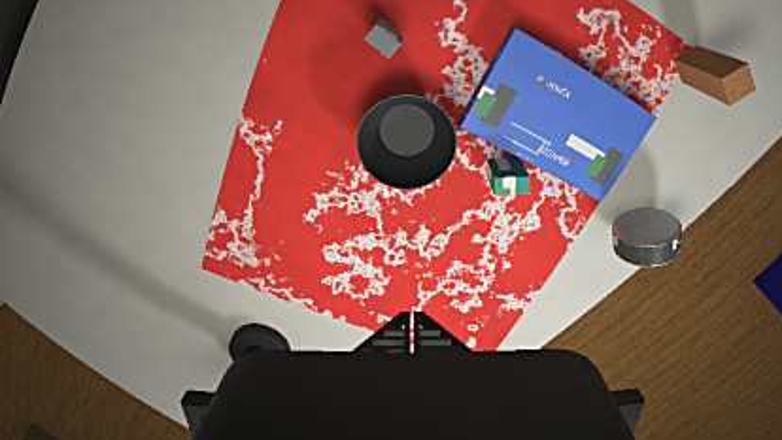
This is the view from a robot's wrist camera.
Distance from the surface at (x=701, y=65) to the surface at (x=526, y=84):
19.0 centimeters
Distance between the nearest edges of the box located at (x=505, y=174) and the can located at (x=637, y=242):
12.6 centimeters
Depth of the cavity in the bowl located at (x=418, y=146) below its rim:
4.5 centimeters
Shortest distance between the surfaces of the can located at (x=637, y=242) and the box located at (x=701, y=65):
15.3 centimeters
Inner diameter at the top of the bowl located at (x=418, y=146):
9.6 centimeters
